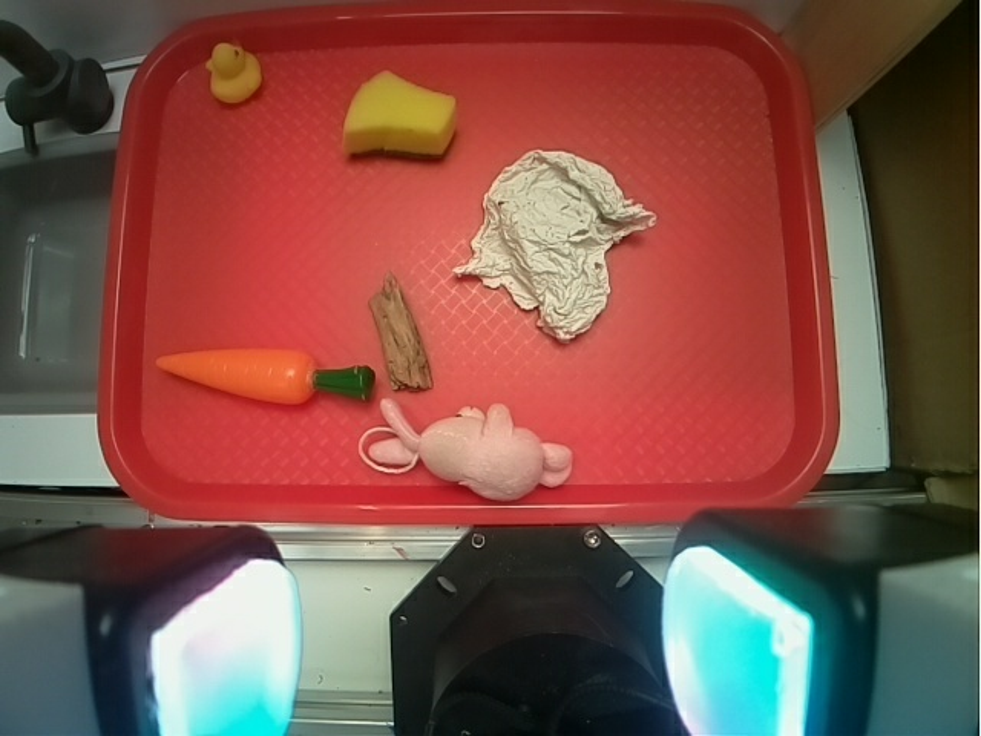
If the image centre were the origin and the x-axis pointed left, would the duck near (x=236, y=72)'s x value be negative or positive?
positive

Does the left half of the photo contain more or less of the tray near (x=256, y=238) than the right half?
more

Would tapping the tray near (x=256, y=238) from the right move it closer to the middle of the image?
no

